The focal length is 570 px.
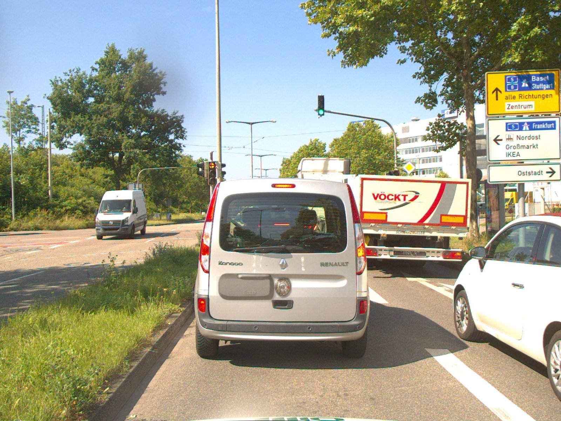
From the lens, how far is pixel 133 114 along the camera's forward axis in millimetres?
67796

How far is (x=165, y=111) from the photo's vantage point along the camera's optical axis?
7351 cm

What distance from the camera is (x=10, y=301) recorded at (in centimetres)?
988

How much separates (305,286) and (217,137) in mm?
18949

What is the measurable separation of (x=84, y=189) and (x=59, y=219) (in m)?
13.1

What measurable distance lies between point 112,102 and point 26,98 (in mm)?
16975

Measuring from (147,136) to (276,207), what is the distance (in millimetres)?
67370

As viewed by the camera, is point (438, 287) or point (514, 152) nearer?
point (438, 287)

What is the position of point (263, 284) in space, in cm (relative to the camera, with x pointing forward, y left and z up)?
(535, 16, -67)

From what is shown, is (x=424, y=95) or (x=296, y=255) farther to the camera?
(x=424, y=95)

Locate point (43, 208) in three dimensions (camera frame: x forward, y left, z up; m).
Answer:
(46.97, 19.83, 0.12)

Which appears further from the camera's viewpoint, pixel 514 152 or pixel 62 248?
pixel 62 248

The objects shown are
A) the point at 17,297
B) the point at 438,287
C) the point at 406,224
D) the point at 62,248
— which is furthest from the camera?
the point at 62,248

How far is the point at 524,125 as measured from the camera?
1555 centimetres

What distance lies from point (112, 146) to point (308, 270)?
6651 centimetres

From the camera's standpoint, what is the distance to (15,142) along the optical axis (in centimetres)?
5495

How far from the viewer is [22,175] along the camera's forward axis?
5005 centimetres

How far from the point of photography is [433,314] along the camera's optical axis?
8334mm

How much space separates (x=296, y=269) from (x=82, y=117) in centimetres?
7288

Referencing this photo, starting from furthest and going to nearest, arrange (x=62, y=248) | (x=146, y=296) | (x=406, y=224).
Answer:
(x=62, y=248)
(x=406, y=224)
(x=146, y=296)

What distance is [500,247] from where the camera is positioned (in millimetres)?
6201

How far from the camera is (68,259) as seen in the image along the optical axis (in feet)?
62.7

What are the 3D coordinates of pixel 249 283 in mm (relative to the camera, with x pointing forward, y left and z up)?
(5477, 301, -669)
